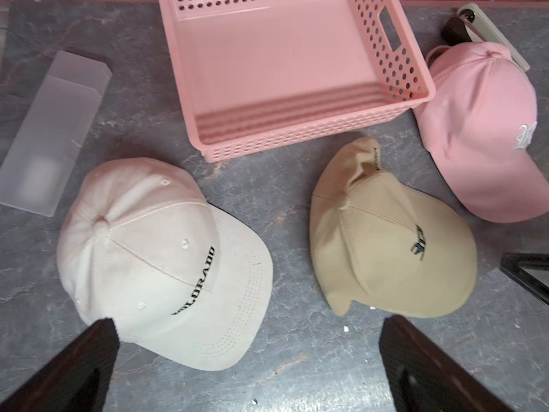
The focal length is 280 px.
- Distance (the pink basket near (291, 66), the tan cap near (393, 246)) (cm): 29.4
- true length of the pink cap near (478, 121) (cm): 25.4
- the pink basket z-depth (cm): 45.4
- the tan cap near (393, 246) range from camera (cm): 31.3
